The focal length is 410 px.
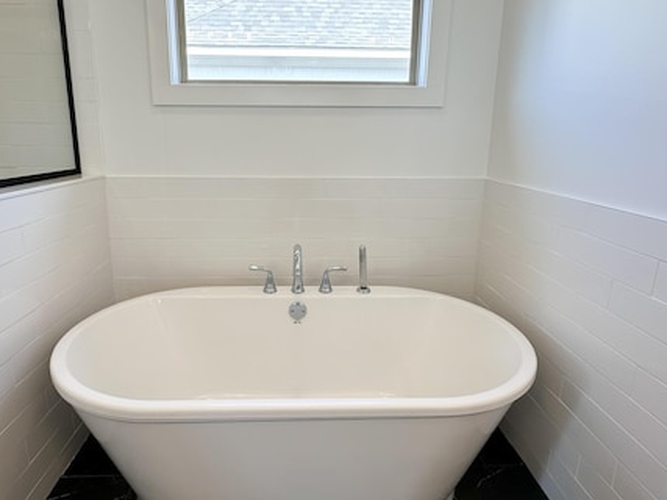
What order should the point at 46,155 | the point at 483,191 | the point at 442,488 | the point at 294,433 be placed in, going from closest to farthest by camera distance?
1. the point at 294,433
2. the point at 442,488
3. the point at 46,155
4. the point at 483,191

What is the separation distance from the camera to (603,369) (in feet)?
4.15

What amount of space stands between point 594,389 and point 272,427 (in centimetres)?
97

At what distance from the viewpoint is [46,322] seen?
4.54 ft

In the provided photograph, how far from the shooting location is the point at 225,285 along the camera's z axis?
6.33 ft

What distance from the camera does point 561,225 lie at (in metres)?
1.41

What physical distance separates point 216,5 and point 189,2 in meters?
0.12

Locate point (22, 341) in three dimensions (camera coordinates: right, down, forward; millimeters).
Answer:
(-1000, 289, 1269)

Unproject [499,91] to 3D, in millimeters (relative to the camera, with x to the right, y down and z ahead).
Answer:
(714, -697, 1776)

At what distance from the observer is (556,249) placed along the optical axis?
1.44 m

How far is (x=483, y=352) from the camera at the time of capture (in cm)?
158

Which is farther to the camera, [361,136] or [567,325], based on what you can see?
[361,136]

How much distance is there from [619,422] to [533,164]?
0.88 m

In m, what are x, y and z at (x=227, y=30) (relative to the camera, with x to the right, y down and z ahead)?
(-0.48, -0.99, 1.74)

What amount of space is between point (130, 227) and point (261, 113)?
2.60 feet

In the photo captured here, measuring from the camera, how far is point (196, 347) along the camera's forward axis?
1740 millimetres

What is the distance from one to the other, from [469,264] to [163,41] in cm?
170

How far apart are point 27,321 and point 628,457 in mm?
1831

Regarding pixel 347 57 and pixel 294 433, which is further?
pixel 347 57

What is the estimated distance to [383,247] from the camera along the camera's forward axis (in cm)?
194

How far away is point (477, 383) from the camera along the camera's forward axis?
160cm

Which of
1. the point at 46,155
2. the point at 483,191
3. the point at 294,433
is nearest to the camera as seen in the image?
the point at 294,433

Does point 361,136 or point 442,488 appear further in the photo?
point 361,136
